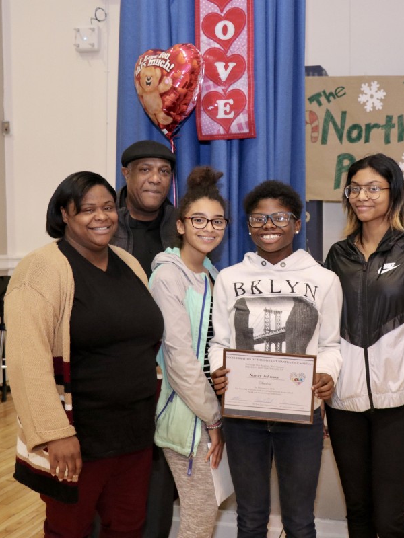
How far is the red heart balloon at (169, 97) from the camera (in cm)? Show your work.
Opposite edges: (169, 48), (169, 140)
Real size: about 34.3 cm
Size in the image = 140 - 48 = 92 px
Focal length: about 620 px
Depth = focal length * real size / size in the image = 620 * 34.3 / 92 = 231.2 cm
